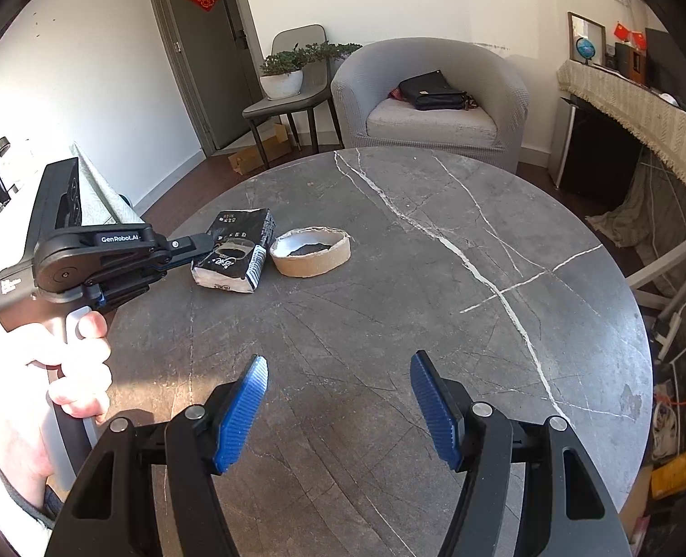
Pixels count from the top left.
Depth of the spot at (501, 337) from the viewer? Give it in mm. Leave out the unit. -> 148
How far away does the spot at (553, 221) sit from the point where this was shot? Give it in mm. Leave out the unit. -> 207
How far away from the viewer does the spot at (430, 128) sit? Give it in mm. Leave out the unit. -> 835
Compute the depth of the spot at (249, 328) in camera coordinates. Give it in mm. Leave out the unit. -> 183
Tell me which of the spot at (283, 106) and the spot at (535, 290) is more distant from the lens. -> spot at (283, 106)
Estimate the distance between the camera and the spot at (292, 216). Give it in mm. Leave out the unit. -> 263
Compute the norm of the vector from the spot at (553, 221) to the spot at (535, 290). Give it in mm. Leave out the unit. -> 99
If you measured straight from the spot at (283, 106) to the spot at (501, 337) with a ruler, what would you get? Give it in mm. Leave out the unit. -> 1311
